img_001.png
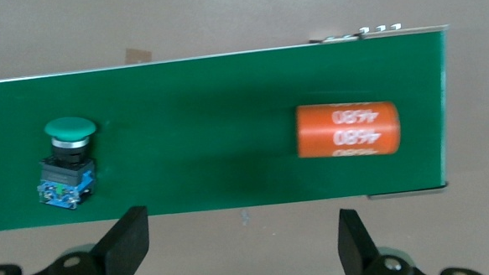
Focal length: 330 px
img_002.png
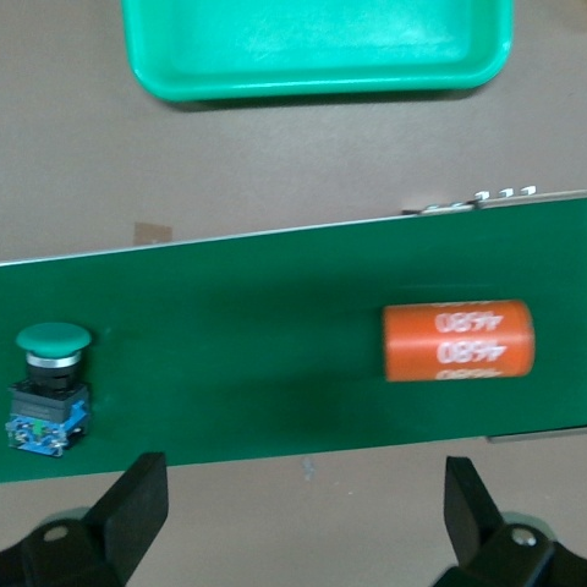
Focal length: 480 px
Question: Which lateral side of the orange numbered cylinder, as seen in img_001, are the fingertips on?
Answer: Left

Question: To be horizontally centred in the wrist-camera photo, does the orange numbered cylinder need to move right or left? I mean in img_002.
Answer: Left

